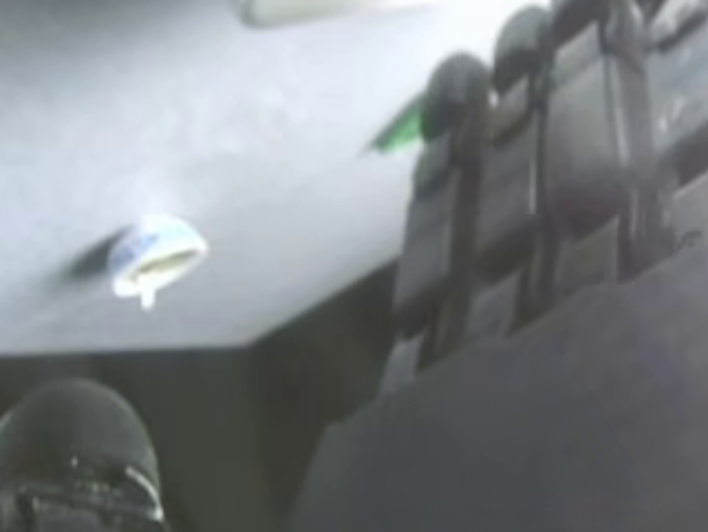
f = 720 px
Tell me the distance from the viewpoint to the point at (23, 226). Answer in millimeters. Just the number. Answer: 286
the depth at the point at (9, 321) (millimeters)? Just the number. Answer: 371
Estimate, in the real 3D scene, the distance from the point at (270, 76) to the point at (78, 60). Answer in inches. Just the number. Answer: 3.0
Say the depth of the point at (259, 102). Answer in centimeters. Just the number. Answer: 28.5
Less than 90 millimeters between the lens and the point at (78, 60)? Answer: no
